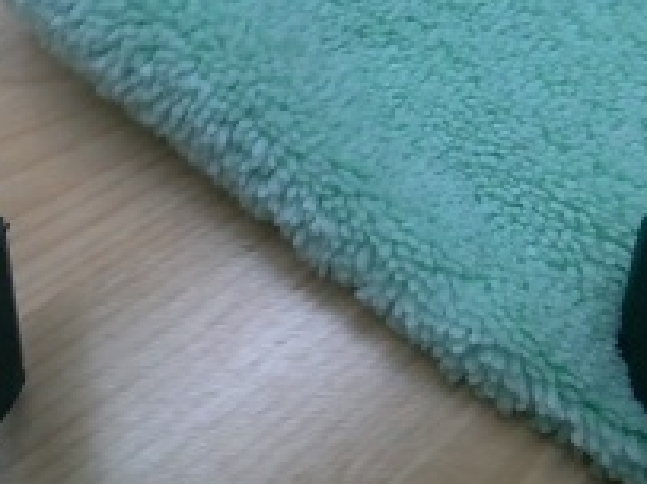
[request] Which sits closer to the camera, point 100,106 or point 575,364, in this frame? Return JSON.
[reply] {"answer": "point 575,364"}
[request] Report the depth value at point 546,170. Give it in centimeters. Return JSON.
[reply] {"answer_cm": 10.4}
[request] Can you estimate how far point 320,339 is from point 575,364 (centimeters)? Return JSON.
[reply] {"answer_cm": 3.5}
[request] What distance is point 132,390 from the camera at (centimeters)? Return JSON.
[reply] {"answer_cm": 9.8}
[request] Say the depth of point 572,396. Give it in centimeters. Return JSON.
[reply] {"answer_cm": 8.8}
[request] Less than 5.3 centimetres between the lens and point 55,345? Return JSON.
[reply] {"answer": false}
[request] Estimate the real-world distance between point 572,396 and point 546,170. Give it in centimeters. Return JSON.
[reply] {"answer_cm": 3.4}
